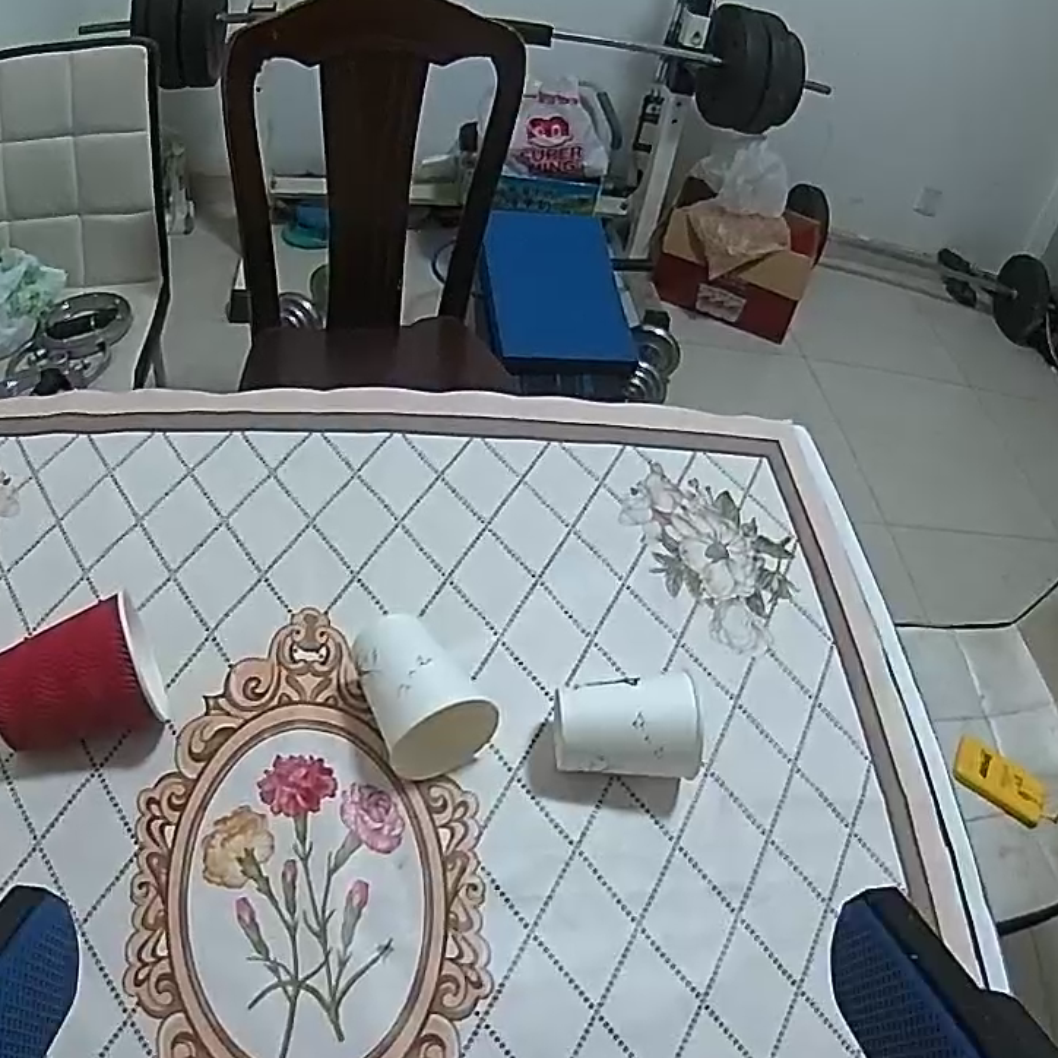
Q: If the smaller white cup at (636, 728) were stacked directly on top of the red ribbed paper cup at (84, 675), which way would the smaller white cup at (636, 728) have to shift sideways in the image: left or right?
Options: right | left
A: left
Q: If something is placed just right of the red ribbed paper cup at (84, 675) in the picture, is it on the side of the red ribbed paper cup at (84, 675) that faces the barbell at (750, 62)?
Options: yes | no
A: yes
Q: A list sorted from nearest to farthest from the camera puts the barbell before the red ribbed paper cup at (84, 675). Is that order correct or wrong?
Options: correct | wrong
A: wrong
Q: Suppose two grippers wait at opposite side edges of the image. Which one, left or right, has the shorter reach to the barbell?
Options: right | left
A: right
